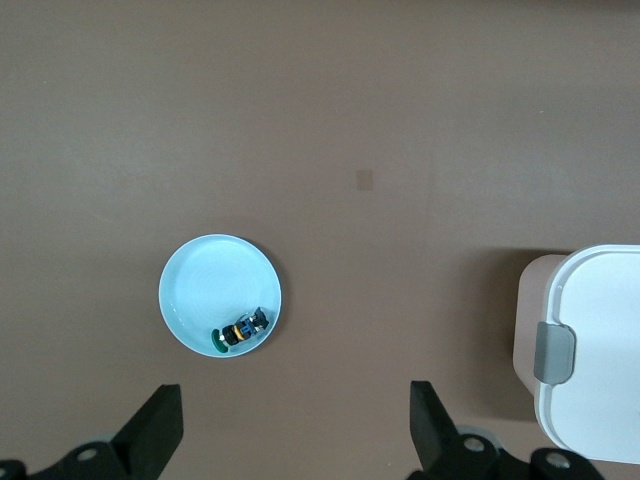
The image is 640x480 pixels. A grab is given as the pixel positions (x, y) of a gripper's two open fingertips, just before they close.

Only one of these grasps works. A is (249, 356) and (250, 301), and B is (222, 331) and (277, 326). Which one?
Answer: A

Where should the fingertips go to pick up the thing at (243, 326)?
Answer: [[232, 313], [257, 352]]

